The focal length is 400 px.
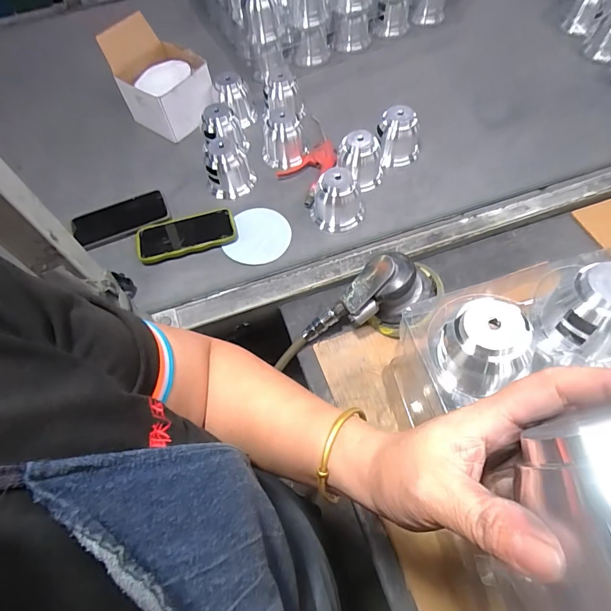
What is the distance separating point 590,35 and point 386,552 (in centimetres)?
118.4

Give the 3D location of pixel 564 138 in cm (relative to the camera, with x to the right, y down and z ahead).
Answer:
(49.9, -32.3, 76.5)

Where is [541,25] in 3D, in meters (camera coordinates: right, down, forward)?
(0.572, -0.678, 0.960)

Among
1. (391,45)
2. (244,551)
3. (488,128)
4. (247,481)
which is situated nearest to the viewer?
(244,551)

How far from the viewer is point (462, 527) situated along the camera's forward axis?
6.25 inches

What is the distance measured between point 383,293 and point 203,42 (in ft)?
3.211

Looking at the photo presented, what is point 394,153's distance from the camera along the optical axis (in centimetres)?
73.9

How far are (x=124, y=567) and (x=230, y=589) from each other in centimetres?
6.6

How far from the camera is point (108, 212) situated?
0.743 metres

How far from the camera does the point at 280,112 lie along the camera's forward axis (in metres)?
0.719

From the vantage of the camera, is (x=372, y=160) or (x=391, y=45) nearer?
(x=372, y=160)

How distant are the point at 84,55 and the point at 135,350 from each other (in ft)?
3.904

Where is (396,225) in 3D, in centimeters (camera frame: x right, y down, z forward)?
(16.0, -14.1, 69.8)

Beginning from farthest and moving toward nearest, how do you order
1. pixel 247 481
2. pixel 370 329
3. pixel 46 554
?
pixel 370 329 > pixel 247 481 > pixel 46 554

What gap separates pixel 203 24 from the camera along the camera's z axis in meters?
1.058

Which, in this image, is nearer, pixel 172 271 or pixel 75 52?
pixel 172 271

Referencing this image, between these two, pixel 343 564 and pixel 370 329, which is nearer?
pixel 370 329

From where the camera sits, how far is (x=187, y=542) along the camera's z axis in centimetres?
18.3

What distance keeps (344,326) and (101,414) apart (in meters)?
0.448

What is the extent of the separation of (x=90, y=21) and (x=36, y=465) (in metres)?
1.397

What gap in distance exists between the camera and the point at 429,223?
0.690 metres

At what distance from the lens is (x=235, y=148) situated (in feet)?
2.306

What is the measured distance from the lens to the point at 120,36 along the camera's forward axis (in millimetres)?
811
